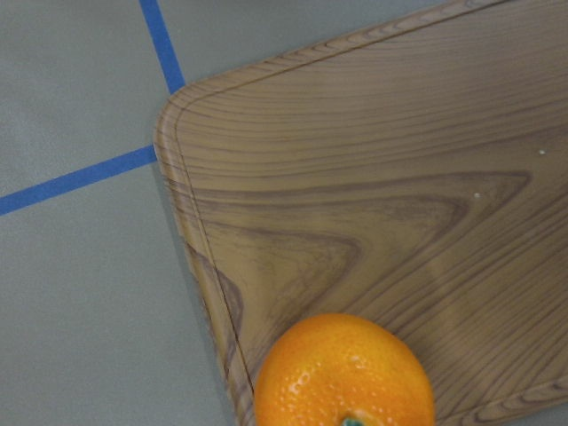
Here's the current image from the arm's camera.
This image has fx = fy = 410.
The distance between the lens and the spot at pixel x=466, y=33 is 23 cm.
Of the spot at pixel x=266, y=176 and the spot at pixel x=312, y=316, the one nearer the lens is the spot at pixel x=312, y=316.
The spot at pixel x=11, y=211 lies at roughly 23 cm from the camera.
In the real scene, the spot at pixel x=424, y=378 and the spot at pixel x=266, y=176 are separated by 12 cm, point to point.
